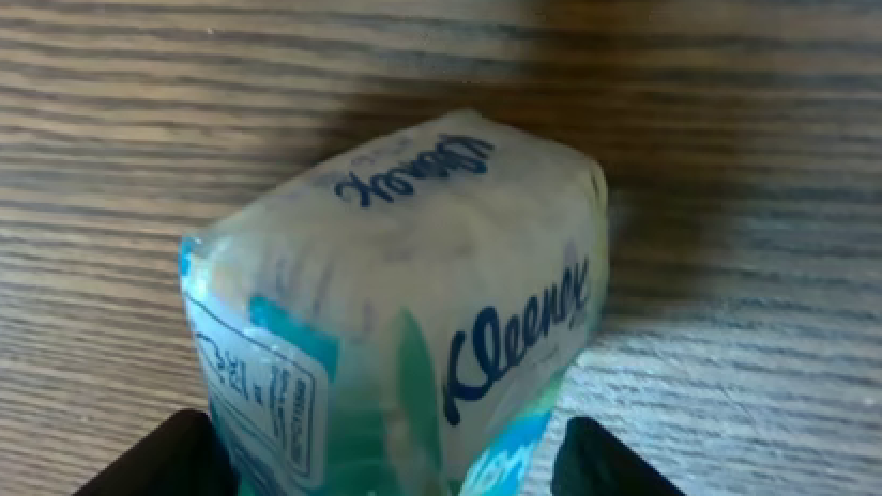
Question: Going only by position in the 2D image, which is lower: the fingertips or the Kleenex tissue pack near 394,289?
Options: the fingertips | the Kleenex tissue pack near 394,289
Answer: the fingertips

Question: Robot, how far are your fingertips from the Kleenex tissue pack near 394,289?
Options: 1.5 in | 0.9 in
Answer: 1.5 in

